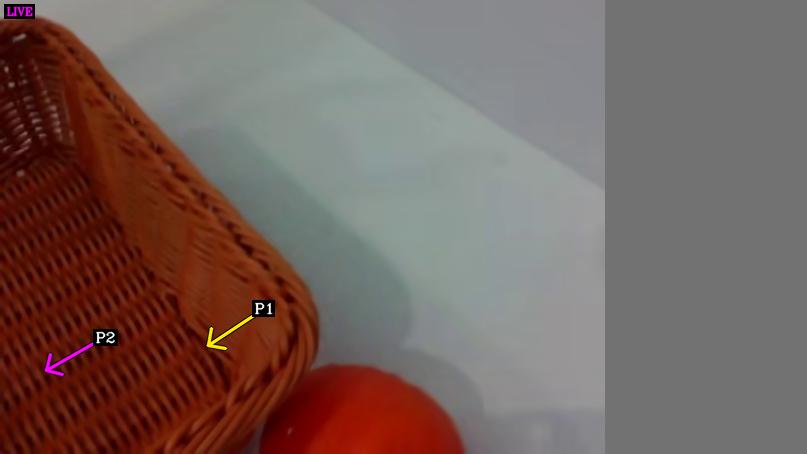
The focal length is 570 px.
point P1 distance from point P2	10 cm
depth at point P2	35 cm
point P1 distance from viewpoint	36 cm
